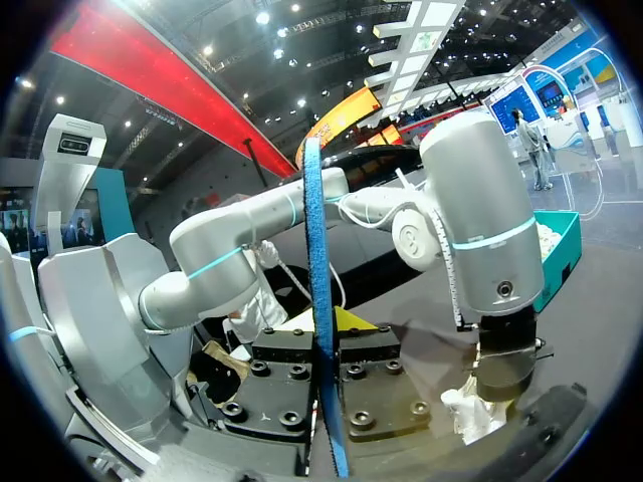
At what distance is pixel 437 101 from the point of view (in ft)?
20.61

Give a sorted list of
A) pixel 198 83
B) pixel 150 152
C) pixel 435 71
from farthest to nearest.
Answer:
pixel 435 71, pixel 150 152, pixel 198 83

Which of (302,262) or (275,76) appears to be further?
(275,76)

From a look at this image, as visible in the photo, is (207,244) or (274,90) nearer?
(207,244)

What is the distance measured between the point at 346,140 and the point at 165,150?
5.83 metres

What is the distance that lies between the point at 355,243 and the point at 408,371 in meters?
2.23

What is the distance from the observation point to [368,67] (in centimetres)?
533.4

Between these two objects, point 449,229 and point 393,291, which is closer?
point 449,229

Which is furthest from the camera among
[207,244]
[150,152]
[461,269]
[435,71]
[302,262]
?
[435,71]

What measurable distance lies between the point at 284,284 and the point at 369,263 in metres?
1.13

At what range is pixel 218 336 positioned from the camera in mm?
2797

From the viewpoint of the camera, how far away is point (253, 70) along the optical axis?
4.28 metres

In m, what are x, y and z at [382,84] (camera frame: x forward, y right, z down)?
(5.949, 1.950, -5.087)

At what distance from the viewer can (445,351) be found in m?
0.42

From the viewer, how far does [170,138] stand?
460.7cm

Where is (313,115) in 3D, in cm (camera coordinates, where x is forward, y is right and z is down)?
(671.4, -42.6, -405.4)

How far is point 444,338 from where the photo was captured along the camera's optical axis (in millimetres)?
470

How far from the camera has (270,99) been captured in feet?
17.89

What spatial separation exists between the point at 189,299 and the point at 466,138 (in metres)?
0.44

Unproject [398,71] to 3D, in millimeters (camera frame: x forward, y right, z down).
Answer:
(5303, 2392, -5286)

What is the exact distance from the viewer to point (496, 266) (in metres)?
0.13

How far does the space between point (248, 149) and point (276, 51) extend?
10.644 ft

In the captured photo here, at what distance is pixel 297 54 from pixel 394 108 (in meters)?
3.82
